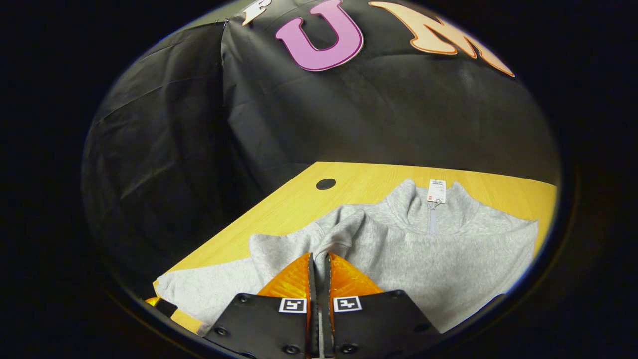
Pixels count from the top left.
(1) How far is it from the surface at (x=329, y=209) over to the surface at (x=321, y=271) (mm)? Digits only.
Solution: 237
(2) If you measured straight from the surface at (x=212, y=215) to the surface at (x=371, y=163) with a ruler, what would you get (mm)? Digits only.
Solution: 810
(3) what depth is the surface at (x=256, y=255) at
I need it in mm. Digits only.
Solution: 201
(4) Would you say the surface at (x=371, y=163) or the surface at (x=209, y=222) is farther from the camera?
Solution: surface at (x=209, y=222)
(5) Distance of the surface at (x=212, y=215) from camera < 1000 mm?
Solution: yes
(6) What depth would a depth sensor at the camera report for the surface at (x=391, y=251) (mm)? Digits only.
Solution: 184
(7) What's the range from the camera to the surface at (x=329, y=209) (mm)? Digits only.
Solution: 342
(8) Where along the depth axis is the surface at (x=321, y=271), counting from the camera (mm)? Digits only.
Solution: 106
